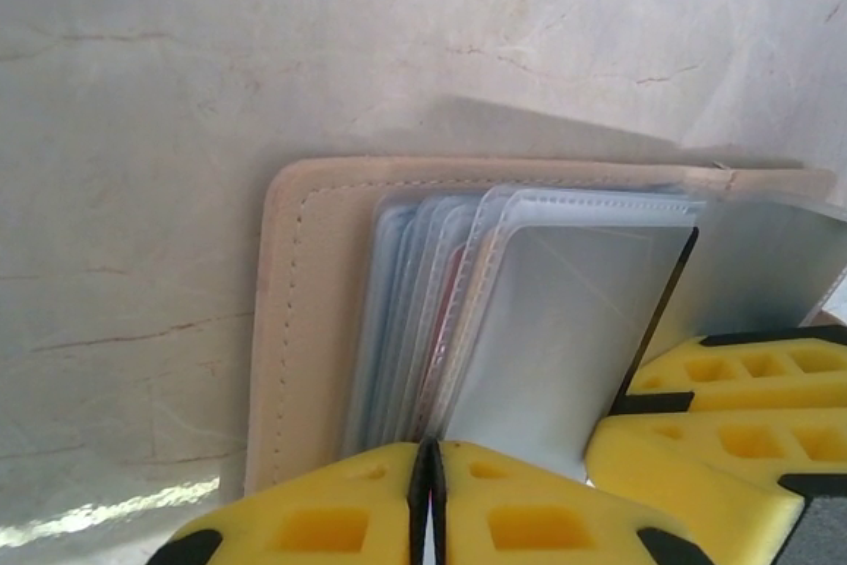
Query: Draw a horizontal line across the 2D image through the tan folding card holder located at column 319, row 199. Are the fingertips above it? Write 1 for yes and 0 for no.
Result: 0
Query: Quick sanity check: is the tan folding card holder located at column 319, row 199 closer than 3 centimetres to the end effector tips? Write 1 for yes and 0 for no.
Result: 0
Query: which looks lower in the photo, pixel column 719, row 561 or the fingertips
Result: pixel column 719, row 561
